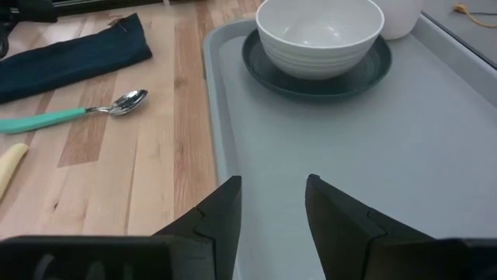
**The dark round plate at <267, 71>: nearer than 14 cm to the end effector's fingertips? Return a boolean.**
False

